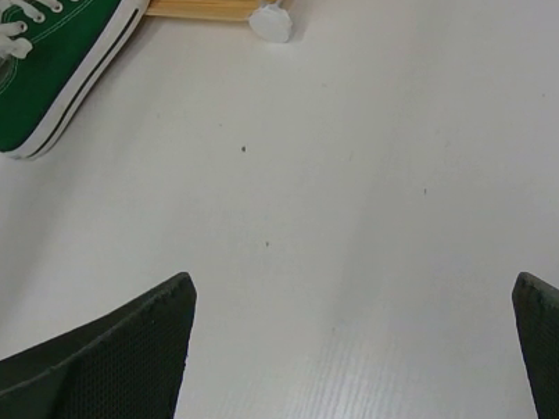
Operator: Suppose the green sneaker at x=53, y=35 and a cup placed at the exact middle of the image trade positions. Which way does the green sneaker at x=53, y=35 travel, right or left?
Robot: right
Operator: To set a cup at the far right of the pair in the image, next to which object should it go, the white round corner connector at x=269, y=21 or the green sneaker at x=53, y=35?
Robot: the white round corner connector
